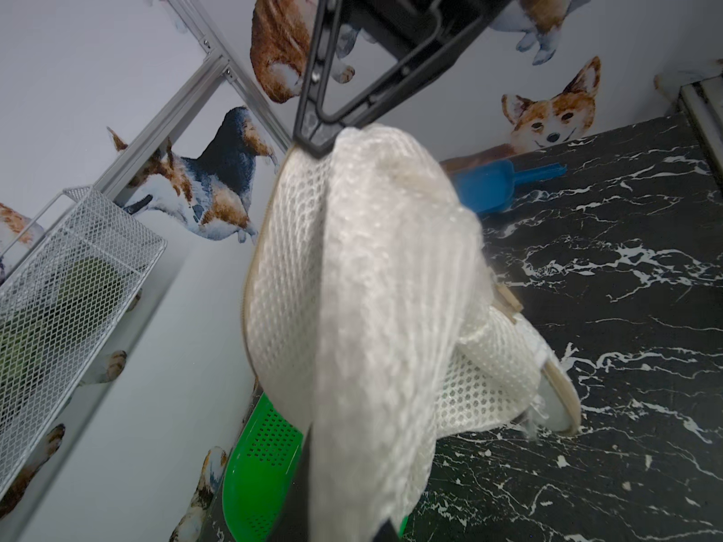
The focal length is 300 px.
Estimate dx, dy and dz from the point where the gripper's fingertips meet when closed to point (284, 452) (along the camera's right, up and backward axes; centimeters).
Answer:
(-11.7, -22.5, -38.8)

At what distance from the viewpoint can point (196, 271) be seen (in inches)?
22.21

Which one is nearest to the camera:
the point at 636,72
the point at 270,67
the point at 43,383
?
the point at 43,383

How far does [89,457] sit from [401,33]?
598 millimetres

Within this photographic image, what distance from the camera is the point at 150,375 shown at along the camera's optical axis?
48.0 centimetres

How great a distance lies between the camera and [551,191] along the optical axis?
1.801ft

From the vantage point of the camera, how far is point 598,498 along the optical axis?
330 millimetres

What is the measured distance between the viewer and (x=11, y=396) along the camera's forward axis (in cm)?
26.7

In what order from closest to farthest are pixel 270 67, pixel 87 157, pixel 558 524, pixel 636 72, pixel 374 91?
pixel 374 91, pixel 558 524, pixel 87 157, pixel 636 72, pixel 270 67

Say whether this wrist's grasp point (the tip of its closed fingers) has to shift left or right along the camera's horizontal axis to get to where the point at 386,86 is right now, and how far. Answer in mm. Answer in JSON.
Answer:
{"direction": "right", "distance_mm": 18}

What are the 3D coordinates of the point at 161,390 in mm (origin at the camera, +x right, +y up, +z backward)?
(-342, -191, -493)

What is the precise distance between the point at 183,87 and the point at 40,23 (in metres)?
0.198

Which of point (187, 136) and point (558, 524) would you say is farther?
point (187, 136)

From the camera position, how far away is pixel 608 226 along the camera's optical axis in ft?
1.547

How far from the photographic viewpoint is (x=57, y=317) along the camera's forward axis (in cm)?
30.1

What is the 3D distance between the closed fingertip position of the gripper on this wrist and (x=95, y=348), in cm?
36.8

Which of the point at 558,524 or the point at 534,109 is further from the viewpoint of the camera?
the point at 534,109

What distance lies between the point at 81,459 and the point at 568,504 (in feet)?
1.997

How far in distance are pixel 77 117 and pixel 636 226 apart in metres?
0.829

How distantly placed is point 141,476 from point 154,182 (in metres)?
0.457

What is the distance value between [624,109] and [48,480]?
3.424 ft

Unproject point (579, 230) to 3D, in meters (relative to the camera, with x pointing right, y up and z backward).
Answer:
(0.328, 0.059, -0.490)

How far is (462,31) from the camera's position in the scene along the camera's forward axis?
5.00 inches

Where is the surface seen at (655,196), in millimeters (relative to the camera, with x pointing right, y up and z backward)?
(415, 100, -466)

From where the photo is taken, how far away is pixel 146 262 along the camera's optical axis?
380 millimetres

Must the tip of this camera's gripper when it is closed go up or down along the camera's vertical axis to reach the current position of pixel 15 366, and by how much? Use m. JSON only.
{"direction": "down", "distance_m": 0.039}

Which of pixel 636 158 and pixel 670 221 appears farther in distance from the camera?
pixel 636 158
